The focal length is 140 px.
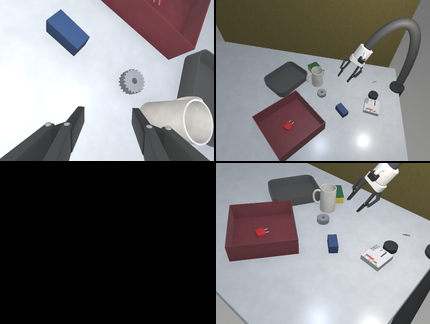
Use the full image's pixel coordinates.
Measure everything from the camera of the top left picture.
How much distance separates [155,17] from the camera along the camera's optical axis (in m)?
0.298

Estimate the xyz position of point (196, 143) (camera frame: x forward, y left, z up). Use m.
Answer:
(0.212, -0.138, -0.097)

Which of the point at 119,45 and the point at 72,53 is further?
the point at 119,45

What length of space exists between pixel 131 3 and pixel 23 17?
0.217 meters

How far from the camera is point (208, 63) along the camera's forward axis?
0.432m

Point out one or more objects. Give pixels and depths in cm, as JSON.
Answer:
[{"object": "gear", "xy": [128, 83], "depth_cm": 29.2}, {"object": "tray", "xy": [203, 83], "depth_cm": 42.1}, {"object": "mug", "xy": [175, 118], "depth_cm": 22.2}, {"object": "block", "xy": [66, 32], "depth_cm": 24.3}]

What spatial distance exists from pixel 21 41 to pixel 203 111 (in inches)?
13.66

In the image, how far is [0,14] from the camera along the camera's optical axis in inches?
9.50

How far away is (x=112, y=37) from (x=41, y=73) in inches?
6.90

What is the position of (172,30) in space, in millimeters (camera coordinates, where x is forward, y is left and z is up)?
(304, -144, 110)

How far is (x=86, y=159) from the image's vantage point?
252mm

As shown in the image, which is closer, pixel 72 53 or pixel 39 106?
pixel 39 106

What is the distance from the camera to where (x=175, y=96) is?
1.214 ft

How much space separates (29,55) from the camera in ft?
0.810

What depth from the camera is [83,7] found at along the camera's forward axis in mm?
310

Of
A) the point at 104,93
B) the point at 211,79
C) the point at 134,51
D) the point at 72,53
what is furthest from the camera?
the point at 211,79

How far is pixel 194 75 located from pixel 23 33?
0.397 m

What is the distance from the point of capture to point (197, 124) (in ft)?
0.841
